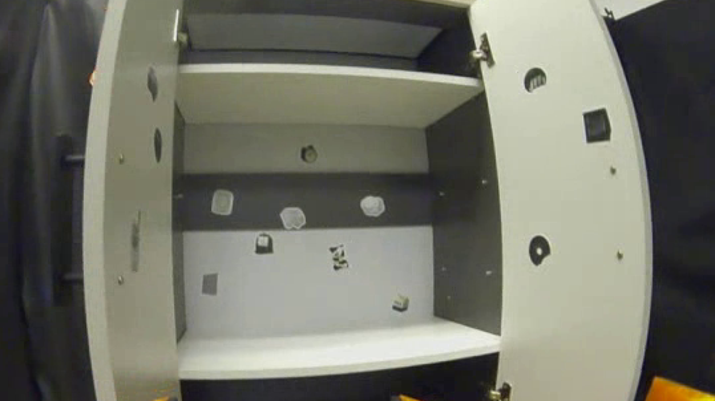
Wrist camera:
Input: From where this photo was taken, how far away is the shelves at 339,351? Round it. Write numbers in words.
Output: Twenty-five centimetres
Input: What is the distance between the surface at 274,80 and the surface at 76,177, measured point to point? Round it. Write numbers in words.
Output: Twenty-five centimetres
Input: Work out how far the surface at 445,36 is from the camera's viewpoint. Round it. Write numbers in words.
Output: Thirty-two centimetres
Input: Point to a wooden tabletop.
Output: Wooden tabletop not visible
